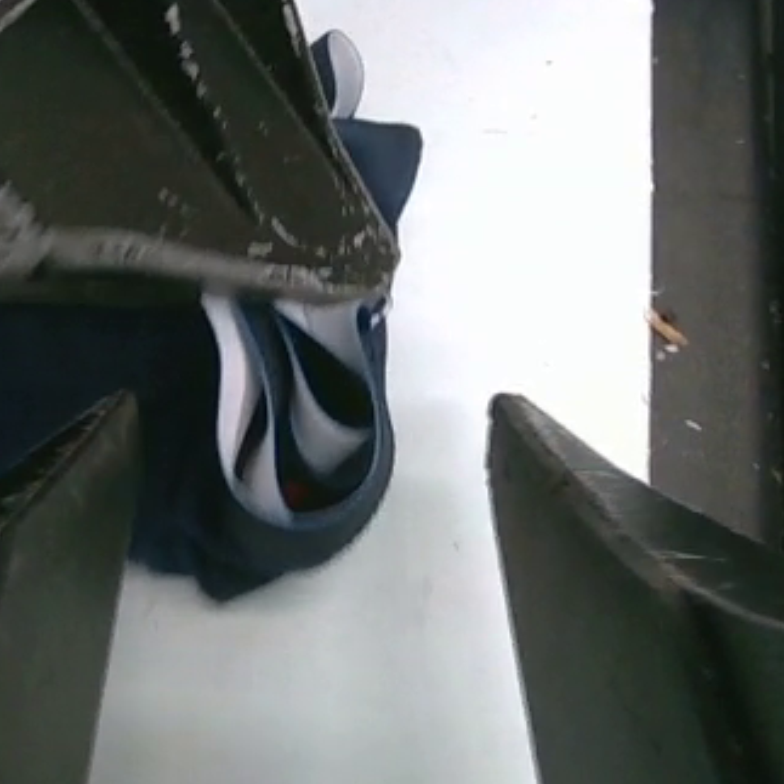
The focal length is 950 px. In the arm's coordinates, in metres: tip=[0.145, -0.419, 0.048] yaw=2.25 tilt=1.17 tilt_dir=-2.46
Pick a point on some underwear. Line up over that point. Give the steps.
Underwear: pixel (297, 425)
Going straight down, the gripper lands at: (309, 423)
Gap right in the image ≈ -0.002 m
Gap up in the image ≈ -0.001 m
Image right, in the arm's axes = (cos(yaw), sin(yaw)) = (cos(2.25), sin(2.25)) = (-0.628, 0.778)
Image up, in the arm's axes = (-sin(yaw), cos(yaw)) = (-0.778, -0.628)
Move = gap right × image right + gap up × image up = -0.002 × (-0.628, 0.778) + (-0.001) × (-0.778, -0.628) = (0.002, -0.001) m
Target = tip + move = (0.145, -0.419) + (0.002, -0.001) = (0.147, -0.420) m
Length of the move = √(0.002² + (-0.001)²) = 0.002 m
Lined up before moving (within 0.02 m)? 0.002 < 0.02, so yes
